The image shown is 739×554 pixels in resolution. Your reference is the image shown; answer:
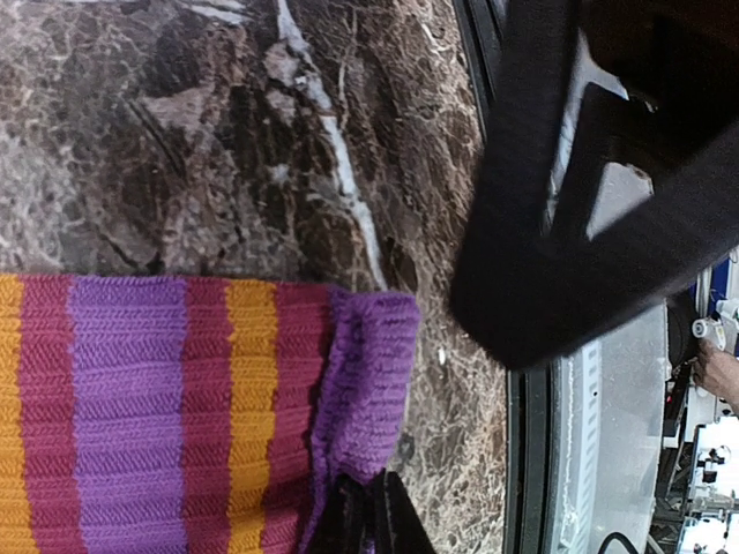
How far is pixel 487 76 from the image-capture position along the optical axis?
0.176 meters

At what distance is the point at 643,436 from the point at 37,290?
51.3cm

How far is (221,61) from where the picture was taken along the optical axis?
0.287 feet

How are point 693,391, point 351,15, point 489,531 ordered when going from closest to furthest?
point 351,15 < point 489,531 < point 693,391

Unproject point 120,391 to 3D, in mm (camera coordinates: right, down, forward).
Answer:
(-45, 21, 63)

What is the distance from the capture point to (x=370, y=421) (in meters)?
0.083

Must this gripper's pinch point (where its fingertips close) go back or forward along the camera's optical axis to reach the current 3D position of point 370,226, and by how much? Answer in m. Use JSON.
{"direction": "forward", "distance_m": 0.022}

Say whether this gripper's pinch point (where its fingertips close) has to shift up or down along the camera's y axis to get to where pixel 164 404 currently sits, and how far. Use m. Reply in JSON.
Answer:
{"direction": "up", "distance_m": 0.030}

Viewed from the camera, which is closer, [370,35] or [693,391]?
[370,35]

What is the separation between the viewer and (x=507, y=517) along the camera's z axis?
0.153 meters

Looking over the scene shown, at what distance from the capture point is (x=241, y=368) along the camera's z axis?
0.079 m

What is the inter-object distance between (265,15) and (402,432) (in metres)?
0.132

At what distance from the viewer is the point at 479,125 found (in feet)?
0.531

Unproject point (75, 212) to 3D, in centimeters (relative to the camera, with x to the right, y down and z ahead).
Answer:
(-5.7, -1.3, 6.5)

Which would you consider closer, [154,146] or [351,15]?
[154,146]

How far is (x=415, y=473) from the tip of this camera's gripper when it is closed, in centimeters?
3.0

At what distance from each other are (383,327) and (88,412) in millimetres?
63

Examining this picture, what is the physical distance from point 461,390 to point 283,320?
7.9 cm

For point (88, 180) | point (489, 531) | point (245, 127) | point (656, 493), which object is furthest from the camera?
point (656, 493)

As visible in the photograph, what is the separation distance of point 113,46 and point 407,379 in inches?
4.12

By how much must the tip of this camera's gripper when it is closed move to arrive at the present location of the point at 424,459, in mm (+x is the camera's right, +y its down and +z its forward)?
(19, 6, 28)

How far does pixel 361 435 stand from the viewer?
0.083 metres

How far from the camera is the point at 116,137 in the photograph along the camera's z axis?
0.232 feet

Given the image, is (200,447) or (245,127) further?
(245,127)

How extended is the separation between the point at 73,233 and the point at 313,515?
0.084 metres

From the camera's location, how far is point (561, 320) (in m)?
0.043

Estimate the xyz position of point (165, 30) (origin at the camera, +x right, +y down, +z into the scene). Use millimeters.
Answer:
(-49, -62, 78)
